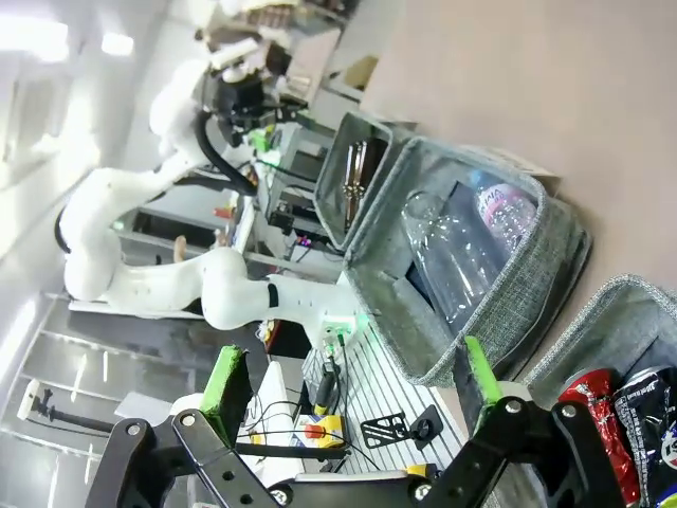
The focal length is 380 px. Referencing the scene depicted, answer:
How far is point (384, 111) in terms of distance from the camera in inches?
31.64

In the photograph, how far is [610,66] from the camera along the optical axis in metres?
0.306

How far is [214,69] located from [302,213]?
1.851 metres

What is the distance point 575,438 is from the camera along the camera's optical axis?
0.274ft

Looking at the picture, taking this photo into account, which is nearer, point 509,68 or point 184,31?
point 509,68

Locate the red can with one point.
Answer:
(603,430)

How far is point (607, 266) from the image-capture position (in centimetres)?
29.6

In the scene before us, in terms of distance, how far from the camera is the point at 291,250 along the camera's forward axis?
2.726 meters

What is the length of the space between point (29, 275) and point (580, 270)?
4.526 m

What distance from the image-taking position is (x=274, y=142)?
248.3cm

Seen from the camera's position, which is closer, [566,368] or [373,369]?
[566,368]

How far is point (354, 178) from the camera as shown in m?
0.776

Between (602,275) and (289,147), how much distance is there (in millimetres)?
2255

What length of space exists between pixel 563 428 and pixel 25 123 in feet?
13.348

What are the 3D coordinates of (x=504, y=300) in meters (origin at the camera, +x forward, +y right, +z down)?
(0.304, 0.139, 0.033)

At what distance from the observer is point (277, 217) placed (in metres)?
2.347

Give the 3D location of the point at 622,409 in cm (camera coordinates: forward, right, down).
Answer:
(22.3, 21.9, 11.4)

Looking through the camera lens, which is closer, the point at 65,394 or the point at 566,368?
the point at 566,368

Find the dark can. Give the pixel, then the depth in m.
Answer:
[648,419], 0.197 m
